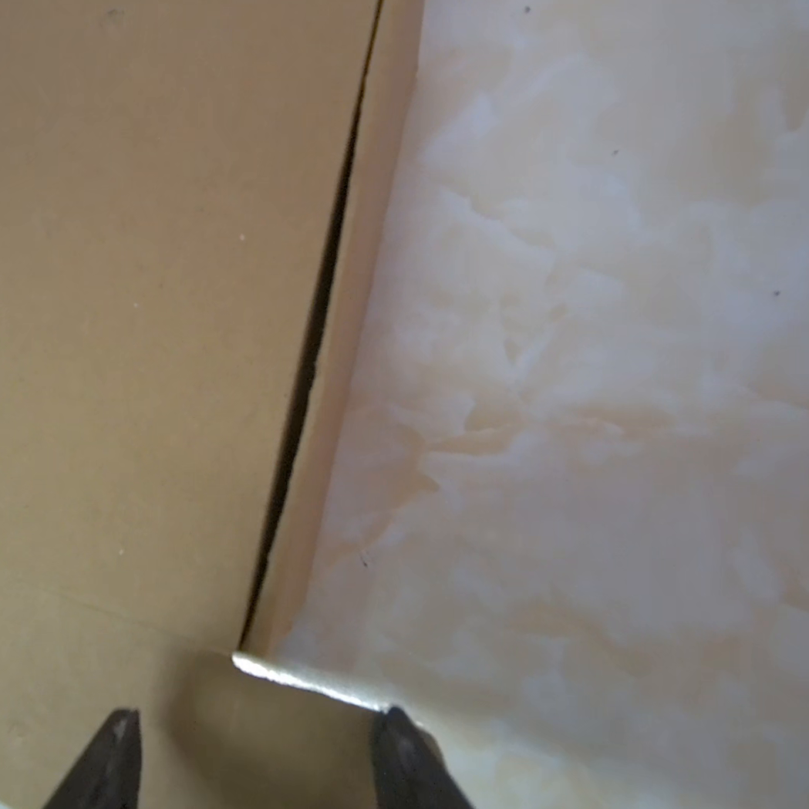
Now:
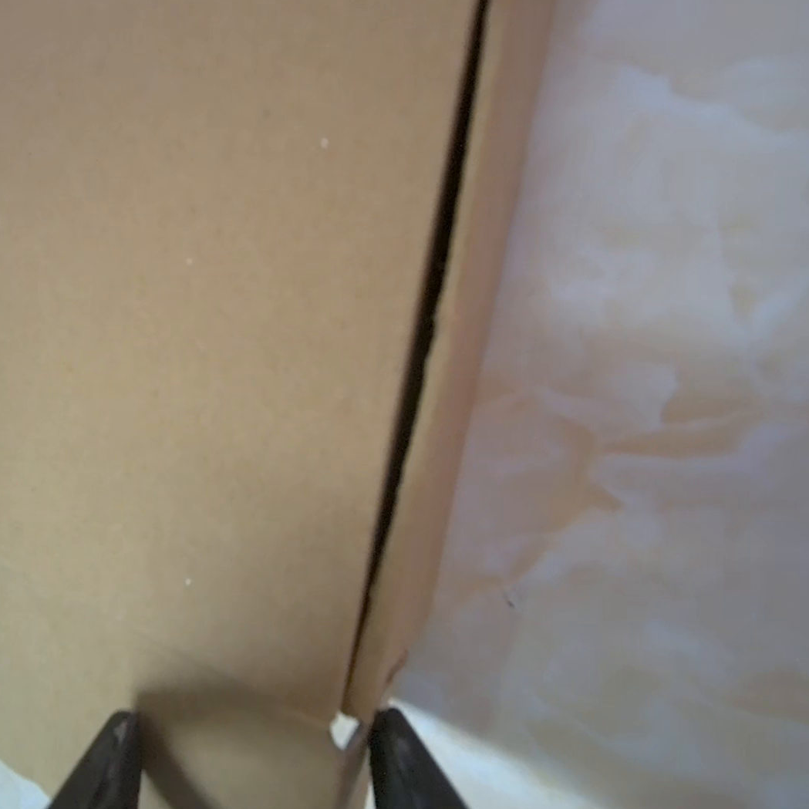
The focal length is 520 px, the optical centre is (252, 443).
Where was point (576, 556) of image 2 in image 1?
[410, 526]
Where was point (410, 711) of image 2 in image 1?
[291, 654]
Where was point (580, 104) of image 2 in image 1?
[418, 207]
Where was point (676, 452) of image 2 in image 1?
[473, 450]
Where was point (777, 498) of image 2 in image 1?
[530, 482]
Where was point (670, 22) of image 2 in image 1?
[471, 165]
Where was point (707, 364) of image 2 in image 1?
[491, 391]
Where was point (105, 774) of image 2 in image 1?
on the gripper
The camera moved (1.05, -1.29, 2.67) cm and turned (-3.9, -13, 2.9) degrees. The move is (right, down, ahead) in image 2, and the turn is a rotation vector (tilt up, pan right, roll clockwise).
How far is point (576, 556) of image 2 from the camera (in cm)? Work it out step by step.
Match in image 1: (410, 526)
Lens distortion: small
Without the rotation = (410, 526) rotated by (3.9, 13, -2.9) degrees = (553, 485)
Shift in y = 485 − 556 = -71 px
Pixels from centre = 485 − 443 = 42 px
Depth = (focal length × move down − pixels from centre × move ahead) / shift = (520 × (-1.29) − 42 × 2.67) / (-71) = (-670.8 − 112.14) / (-71) = -782.94 / (-71) = 11.0 cm
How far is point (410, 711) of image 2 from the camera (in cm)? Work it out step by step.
Match in image 1: (291, 654)
Lens distortion: small, but non-square pixels can throw off triangulation
Depth by eye ≈ 12.7 cm
